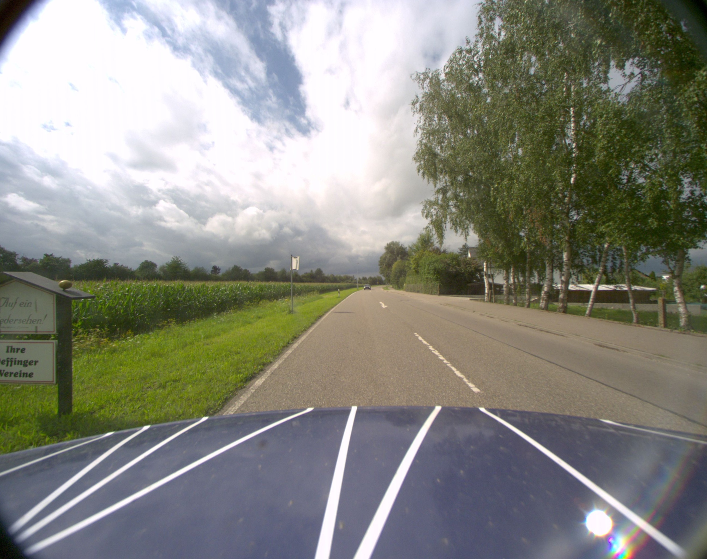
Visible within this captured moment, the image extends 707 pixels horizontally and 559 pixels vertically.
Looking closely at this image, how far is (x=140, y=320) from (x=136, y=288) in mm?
1641

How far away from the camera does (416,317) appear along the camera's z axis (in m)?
11.0

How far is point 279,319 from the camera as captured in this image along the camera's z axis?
11.9m

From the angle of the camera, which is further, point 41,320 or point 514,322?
point 514,322

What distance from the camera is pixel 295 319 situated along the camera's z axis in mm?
11002

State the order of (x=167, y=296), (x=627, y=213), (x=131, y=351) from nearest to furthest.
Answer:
(x=131, y=351) < (x=627, y=213) < (x=167, y=296)

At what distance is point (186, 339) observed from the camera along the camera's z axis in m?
7.53

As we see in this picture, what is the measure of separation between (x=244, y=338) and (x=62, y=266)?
10529 centimetres

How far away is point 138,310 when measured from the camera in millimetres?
10798

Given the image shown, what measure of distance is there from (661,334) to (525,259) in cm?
615

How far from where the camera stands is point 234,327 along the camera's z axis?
32.6 ft

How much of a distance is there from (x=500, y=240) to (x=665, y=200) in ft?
17.5

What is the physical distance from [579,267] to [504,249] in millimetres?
3586

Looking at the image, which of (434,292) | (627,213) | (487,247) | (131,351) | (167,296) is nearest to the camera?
(131,351)

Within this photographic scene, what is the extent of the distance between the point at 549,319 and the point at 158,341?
13.3 meters

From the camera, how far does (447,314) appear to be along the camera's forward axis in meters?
12.0

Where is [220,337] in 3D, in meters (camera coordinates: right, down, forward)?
(-4.40, 1.81, 8.14)

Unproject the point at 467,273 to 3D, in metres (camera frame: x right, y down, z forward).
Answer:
(11.03, -0.81, 24.23)

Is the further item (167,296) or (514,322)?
(167,296)

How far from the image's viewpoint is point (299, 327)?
914cm

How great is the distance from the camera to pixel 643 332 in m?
7.05

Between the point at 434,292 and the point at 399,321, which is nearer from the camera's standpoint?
the point at 399,321

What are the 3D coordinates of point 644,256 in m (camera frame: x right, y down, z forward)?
(8.64, -0.78, 7.41)
